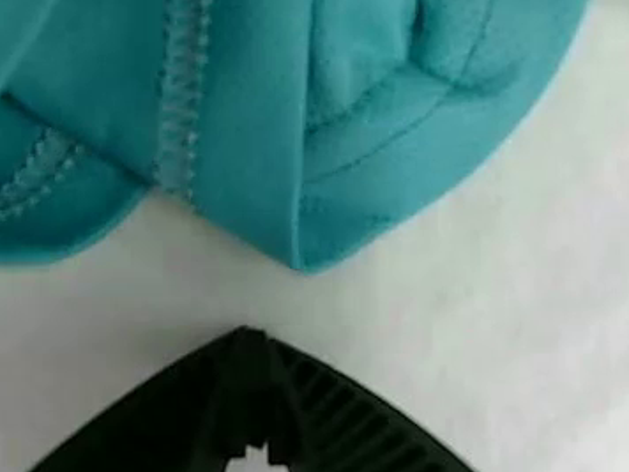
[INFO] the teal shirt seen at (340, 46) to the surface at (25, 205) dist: 48 millimeters
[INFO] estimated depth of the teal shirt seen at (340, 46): 97 millimeters
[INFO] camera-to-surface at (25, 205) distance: 108 millimeters
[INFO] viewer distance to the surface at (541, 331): 114 millimeters
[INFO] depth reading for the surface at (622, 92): 105 millimeters
